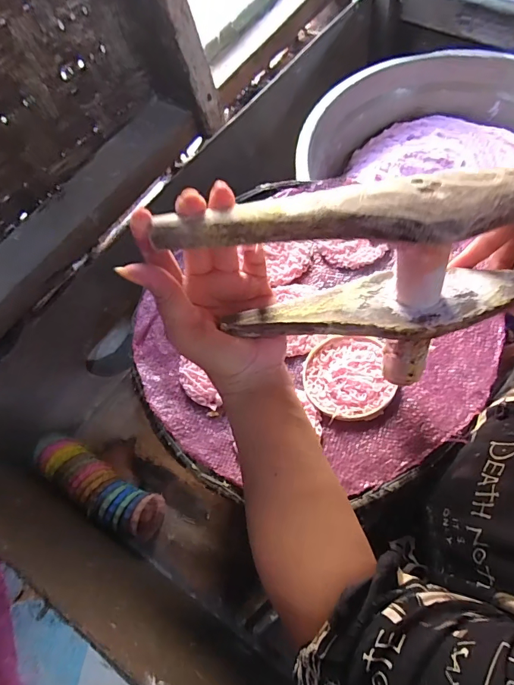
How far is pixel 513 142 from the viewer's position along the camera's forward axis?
62.2 centimetres

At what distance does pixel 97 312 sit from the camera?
1.866 ft

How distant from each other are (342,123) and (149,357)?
1.553 ft

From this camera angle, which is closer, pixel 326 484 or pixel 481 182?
pixel 481 182

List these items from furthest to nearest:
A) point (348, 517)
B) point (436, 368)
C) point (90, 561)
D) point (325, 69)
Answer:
point (325, 69) > point (90, 561) > point (436, 368) > point (348, 517)

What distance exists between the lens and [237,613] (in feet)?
1.486

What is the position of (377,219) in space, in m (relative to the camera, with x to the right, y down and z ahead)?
(0.068, -0.064, 0.229)

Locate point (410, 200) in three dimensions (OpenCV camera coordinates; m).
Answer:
(0.087, -0.075, 0.230)

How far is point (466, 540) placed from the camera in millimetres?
240

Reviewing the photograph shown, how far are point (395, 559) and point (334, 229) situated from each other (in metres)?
0.206

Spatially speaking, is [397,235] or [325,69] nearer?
[397,235]

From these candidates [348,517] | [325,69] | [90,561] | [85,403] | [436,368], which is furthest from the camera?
[325,69]

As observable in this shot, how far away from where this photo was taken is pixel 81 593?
33.4cm

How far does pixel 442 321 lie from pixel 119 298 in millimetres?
439

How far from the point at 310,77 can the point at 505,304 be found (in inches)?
23.61

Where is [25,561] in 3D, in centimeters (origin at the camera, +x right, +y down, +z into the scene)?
(-18.9, 18.5, 33.2)

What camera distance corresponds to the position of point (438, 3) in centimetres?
67.8

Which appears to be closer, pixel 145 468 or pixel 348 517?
pixel 348 517

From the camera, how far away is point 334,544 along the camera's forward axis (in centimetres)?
24.3

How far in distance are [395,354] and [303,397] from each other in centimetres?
10.1

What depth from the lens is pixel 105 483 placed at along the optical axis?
1.744 feet

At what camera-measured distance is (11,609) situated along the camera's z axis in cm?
30.0

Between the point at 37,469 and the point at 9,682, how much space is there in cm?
31.2
